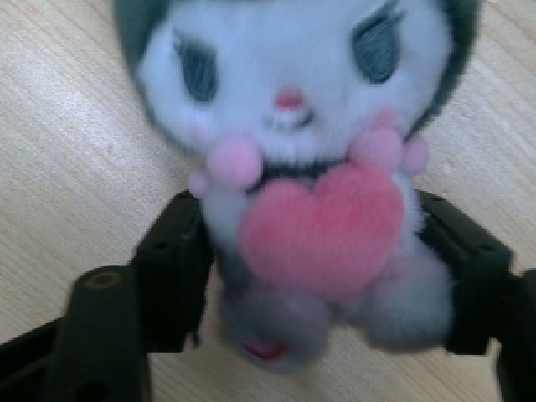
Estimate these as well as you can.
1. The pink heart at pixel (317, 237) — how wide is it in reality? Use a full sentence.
The width of the pink heart at pixel (317, 237) is 2.8 cm.
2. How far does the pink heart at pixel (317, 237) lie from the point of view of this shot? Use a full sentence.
From the viewpoint of this photo, the pink heart at pixel (317, 237) is 6.8 cm away.
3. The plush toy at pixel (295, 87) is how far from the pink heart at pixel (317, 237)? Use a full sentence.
The pink heart at pixel (317, 237) and the plush toy at pixel (295, 87) are 2.8 cm apart.
